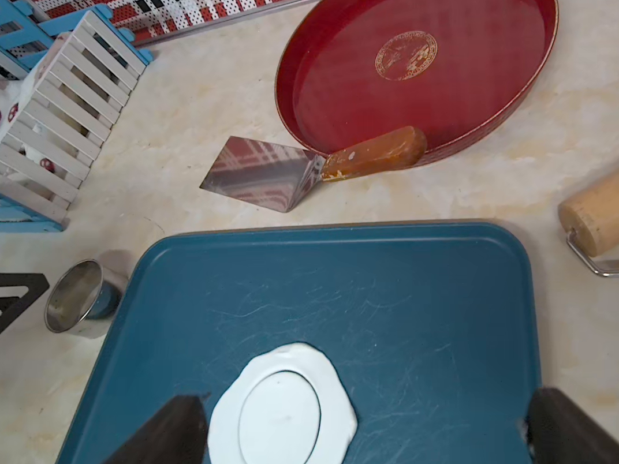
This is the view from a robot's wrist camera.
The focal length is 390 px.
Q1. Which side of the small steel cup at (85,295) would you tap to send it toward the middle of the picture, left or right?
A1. left

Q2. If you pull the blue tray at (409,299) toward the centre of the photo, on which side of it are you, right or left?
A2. left

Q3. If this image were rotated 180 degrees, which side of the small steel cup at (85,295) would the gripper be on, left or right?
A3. left

